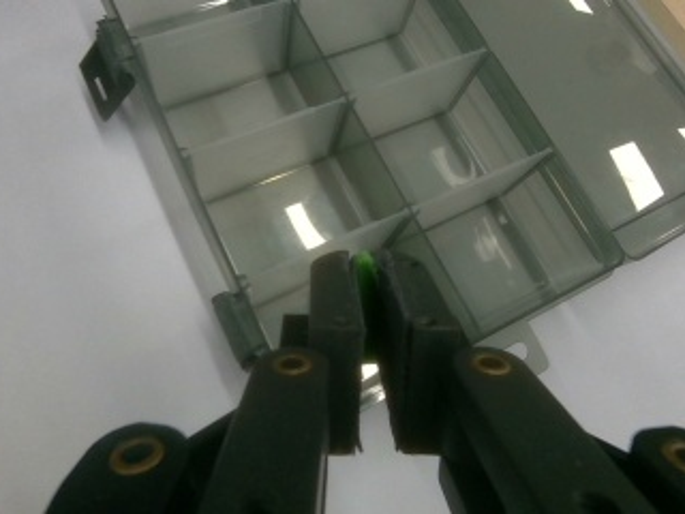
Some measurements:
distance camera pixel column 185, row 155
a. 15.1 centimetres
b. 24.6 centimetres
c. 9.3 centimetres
a

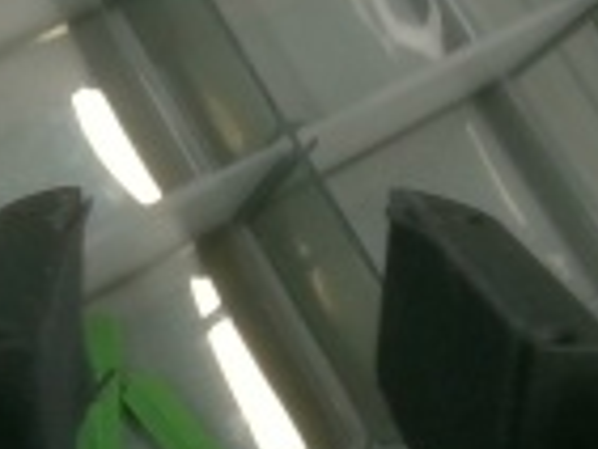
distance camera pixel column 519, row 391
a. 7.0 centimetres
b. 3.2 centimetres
a

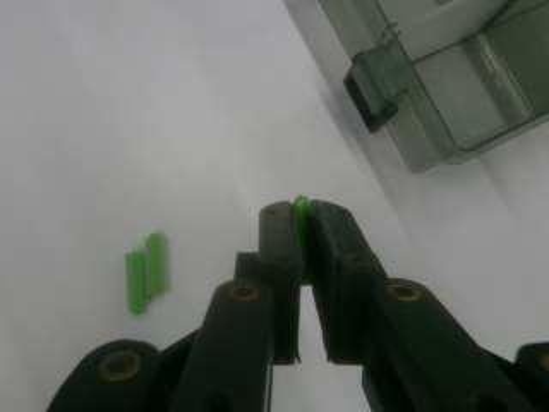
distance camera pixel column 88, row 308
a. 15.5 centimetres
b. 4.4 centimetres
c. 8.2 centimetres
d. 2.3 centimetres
a

